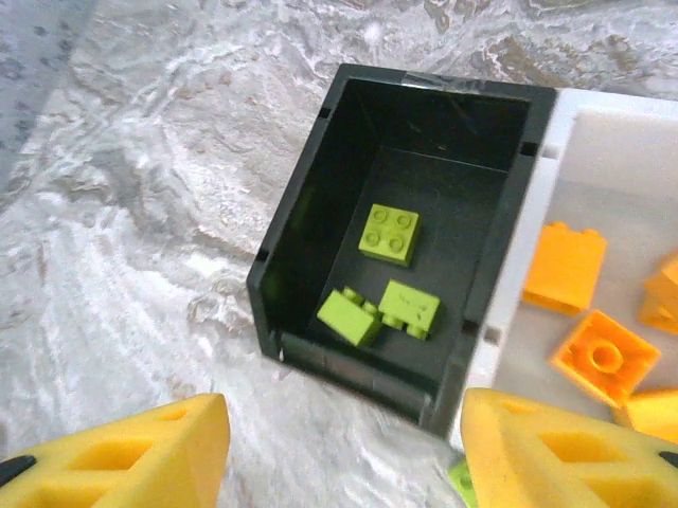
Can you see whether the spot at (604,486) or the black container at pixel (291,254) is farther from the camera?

The black container at pixel (291,254)

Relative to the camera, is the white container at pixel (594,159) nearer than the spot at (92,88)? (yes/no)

Yes

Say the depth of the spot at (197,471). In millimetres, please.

76 millimeters

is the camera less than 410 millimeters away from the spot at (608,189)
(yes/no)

Yes

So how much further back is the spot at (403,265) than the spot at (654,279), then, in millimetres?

72 millimeters

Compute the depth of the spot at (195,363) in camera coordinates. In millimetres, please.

310 millimeters

